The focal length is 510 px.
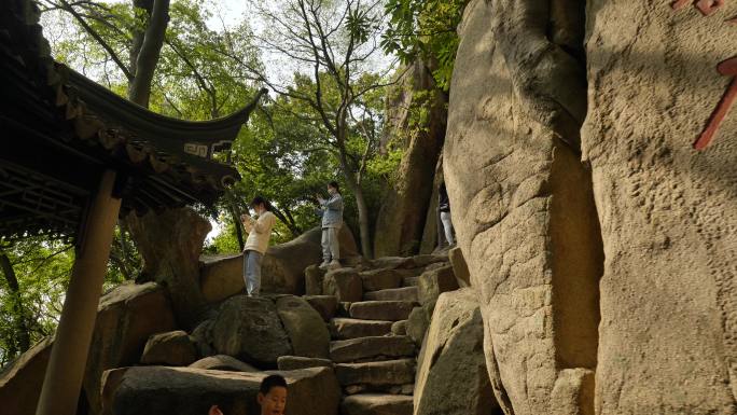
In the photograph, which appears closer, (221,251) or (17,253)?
(17,253)

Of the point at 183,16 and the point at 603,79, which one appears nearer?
the point at 603,79

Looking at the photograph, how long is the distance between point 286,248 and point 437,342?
7931 mm

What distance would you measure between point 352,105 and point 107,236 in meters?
15.5

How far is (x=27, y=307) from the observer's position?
1572cm

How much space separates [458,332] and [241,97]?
13936mm

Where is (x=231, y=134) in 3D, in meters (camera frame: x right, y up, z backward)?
(-1.85, 0.98, -6.84)

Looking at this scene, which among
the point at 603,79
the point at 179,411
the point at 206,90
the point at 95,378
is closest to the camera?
the point at 603,79

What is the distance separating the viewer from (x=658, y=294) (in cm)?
216

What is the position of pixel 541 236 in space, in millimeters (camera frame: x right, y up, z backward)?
(1007, -169, -2965)

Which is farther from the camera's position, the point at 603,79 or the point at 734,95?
the point at 603,79

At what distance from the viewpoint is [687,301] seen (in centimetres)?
204

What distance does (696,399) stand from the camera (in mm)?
1973

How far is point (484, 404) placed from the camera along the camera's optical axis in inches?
165

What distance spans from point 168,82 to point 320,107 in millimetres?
5214

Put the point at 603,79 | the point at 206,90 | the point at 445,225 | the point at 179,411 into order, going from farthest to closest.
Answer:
the point at 206,90 > the point at 445,225 > the point at 179,411 > the point at 603,79

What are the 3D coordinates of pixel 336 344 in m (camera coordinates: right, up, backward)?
(-0.49, -2.09, -7.77)

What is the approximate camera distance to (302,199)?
18297 millimetres

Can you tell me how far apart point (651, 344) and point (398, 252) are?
14.7 metres

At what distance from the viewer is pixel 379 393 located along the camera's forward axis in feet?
21.9

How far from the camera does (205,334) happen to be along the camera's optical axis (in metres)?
8.19

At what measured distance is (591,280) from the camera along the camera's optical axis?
2.84 m

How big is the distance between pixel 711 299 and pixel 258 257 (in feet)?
24.2
